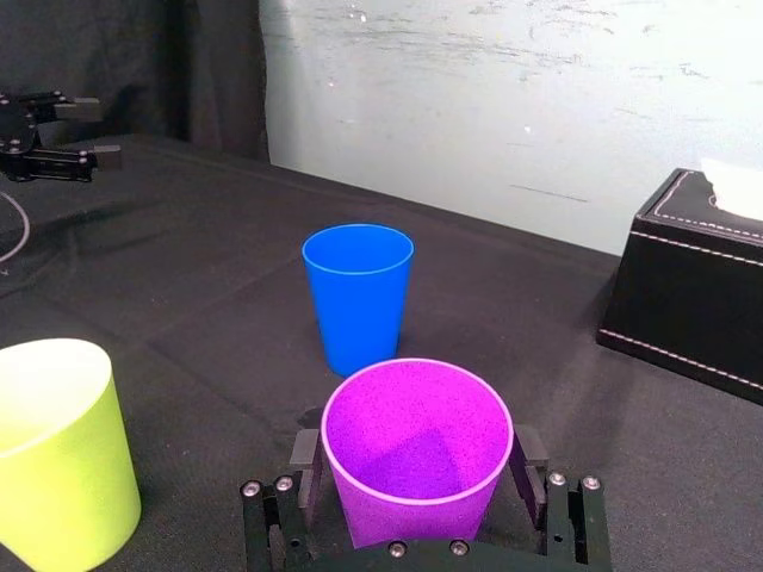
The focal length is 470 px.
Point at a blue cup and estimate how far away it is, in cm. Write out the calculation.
Location: (359, 297)
Opposite edges: (315, 306), (408, 287)
Span in the image = sqrt((408 - 315)**2 + (306 - 287)**2) = 95 px
Physical span ~ 5.5 cm
Distance = focal length * physical span / span in the image = 470 * 5.5 / 95 = 27.2 cm
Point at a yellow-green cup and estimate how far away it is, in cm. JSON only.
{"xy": [54, 458], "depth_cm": 15.2}
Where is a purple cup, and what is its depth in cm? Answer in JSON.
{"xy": [416, 447], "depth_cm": 20.1}
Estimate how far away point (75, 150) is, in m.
0.360
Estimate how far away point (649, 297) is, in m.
0.289
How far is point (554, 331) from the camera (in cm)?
33.6
